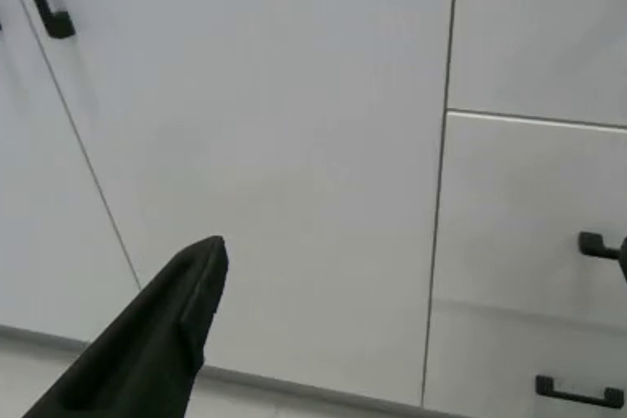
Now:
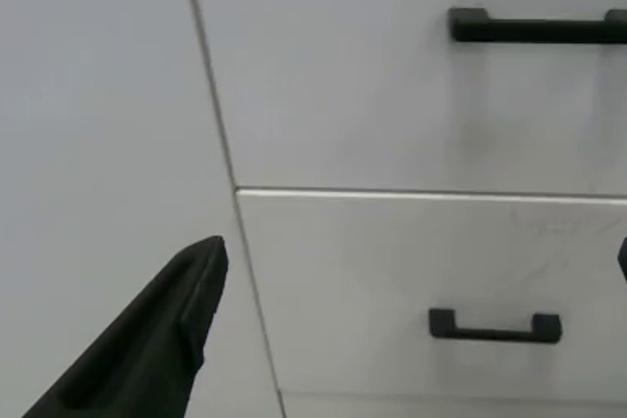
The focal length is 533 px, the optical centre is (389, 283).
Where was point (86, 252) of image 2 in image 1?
[310, 157]
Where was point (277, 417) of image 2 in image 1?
[422, 326]
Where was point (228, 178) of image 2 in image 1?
[443, 99]
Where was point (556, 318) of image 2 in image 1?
out of view
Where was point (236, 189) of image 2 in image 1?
[447, 111]
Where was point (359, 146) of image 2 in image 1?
[556, 80]
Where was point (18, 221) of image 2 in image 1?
[266, 127]
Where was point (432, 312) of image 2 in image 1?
[582, 236]
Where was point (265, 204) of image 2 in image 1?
[469, 125]
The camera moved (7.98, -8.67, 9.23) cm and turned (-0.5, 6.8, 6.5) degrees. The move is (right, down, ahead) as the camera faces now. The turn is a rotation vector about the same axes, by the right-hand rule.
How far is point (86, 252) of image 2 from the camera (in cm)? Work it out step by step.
Match in image 1: (310, 157)
Lens distortion: small
Without the rotation = (310, 157) rotated by (0.5, -6.8, -6.5) degrees = (229, 162)
Parallax in x = 229 − 86 = 143 px
Pixels from centre = 229 − 389 = -160 px
Depth = (focal length × move right − pixels from centre × move ahead) / parallax = (533 × 7.98 − (-160) × 9.23) / 143 = (4253.34 − (-1476.8)) / 143 = 5730.14 / 143 = 40.1 cm
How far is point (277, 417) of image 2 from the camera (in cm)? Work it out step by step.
Match in image 1: (422, 326)
Lens distortion: small
Without the rotation = (422, 326) rotated by (0.5, -6.8, -6.5) degrees = (363, 321)
Parallax in y = 321 − 417 = -96 px
Pixels from centre = 321 − 283 = 38 px
Depth = (focal length × move down − pixels from centre × move ahead) / parallax = (533 × (-8.67) − 38 × 9.23) / (-96) = (-4621.11 − 350.74) / (-96) = -4971.85 / (-96) = 51.8 cm
